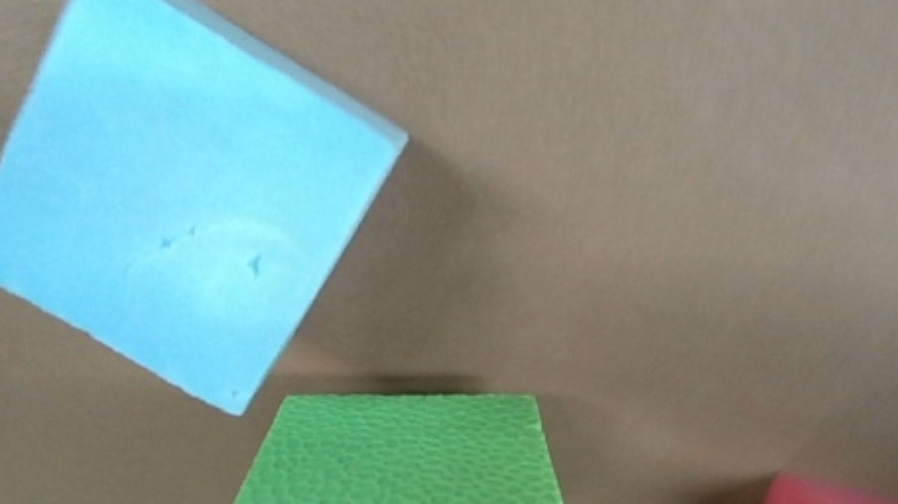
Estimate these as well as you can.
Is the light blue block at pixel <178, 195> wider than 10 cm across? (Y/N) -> N.
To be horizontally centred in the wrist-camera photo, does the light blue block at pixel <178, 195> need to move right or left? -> right
